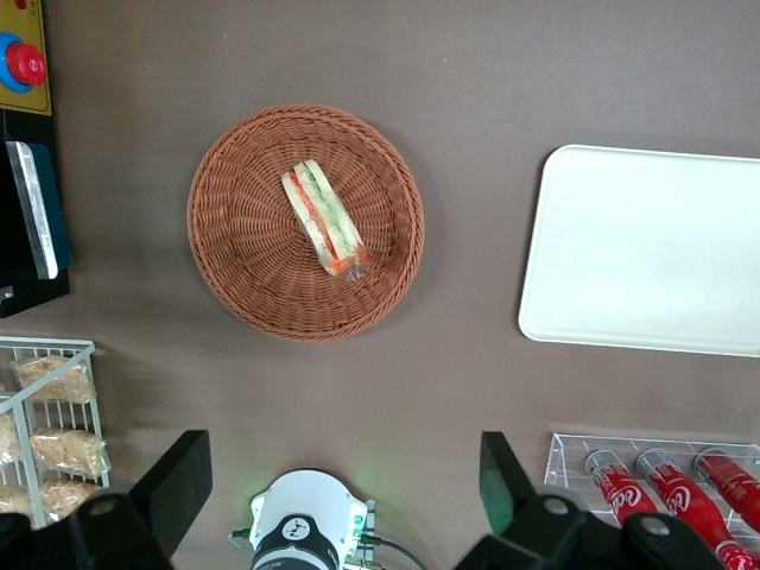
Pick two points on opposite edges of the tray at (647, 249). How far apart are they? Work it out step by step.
Actual size ≈ 27.1 cm
Opposite edges: (637, 348), (652, 151)
Size in the image = sqrt((652 - 637)^2 + (348 - 151)^2) = 198 px
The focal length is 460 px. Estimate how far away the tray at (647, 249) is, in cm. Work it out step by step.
Distance from the camera = focal length * actual size / size in the image = 460 * 27.1 / 198 = 63.0 cm
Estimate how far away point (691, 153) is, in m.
0.577
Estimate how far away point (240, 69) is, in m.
0.565
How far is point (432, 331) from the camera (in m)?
0.659
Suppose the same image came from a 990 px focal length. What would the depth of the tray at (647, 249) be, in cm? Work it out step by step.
Distance from the camera = focal length * actual size / size in the image = 990 * 27.1 / 198 = 135.5 cm
